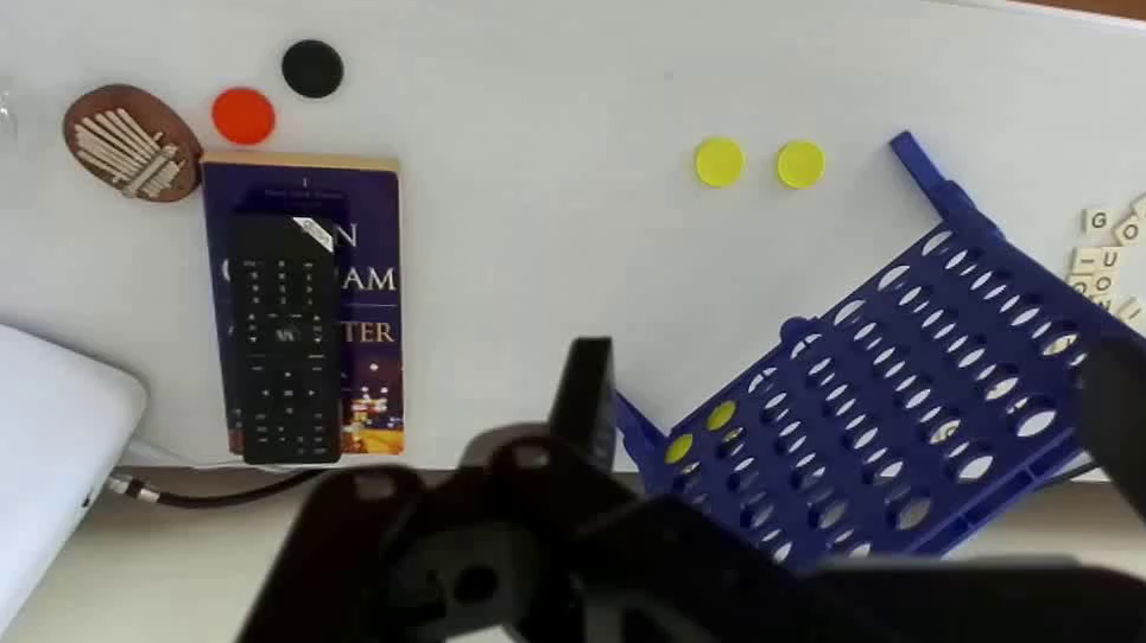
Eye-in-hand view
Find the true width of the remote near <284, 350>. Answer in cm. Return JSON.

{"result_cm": 6.3}

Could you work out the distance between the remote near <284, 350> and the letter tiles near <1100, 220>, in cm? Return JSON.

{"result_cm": 55.2}

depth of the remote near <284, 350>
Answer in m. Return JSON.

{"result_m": 0.534}

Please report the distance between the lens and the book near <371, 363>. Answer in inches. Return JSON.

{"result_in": 22.4}

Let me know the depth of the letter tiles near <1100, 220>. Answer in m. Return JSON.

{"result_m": 0.617}

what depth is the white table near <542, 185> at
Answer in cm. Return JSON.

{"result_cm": 55.0}

